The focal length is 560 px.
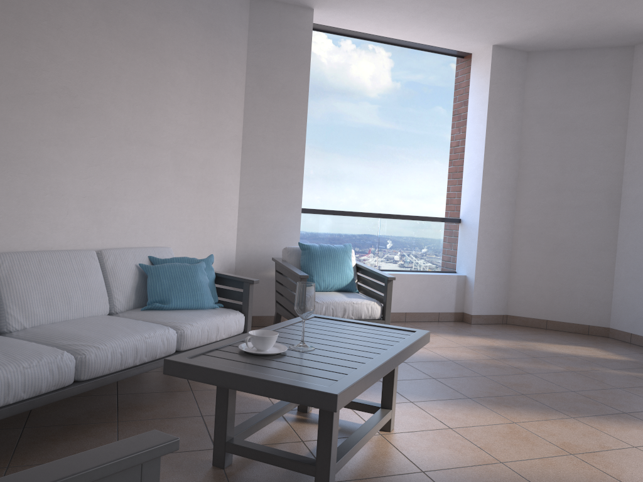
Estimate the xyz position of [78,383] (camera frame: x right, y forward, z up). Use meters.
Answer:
(-1.06, 2.44, -0.63)

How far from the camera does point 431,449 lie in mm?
2568

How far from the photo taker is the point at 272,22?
4910mm

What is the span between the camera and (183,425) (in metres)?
2.67

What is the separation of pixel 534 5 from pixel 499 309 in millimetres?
3001

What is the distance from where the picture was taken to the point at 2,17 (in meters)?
2.82

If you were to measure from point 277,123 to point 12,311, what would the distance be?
9.55 feet

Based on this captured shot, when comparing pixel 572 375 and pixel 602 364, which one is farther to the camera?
pixel 602 364

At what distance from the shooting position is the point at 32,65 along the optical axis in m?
2.99

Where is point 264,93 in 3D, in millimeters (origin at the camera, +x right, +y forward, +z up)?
(-503, 4929, 1309)

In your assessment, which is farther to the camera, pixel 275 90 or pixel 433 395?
pixel 275 90

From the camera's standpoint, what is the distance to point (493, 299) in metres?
5.93

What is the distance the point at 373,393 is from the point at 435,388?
1.48 ft

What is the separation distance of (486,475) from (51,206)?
2657 millimetres

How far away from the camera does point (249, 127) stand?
490cm

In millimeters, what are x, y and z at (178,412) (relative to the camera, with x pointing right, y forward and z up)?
(-729, 2840, -873)

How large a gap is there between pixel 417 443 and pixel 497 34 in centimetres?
425

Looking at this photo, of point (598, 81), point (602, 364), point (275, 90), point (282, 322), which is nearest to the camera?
point (282, 322)

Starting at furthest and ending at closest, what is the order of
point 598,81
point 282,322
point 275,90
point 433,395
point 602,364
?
1. point 598,81
2. point 275,90
3. point 602,364
4. point 433,395
5. point 282,322

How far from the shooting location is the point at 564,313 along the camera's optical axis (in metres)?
5.77

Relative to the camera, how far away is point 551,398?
3.47 m

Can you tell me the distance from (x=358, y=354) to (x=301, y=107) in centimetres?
321

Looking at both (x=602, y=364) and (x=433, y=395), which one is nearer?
(x=433, y=395)
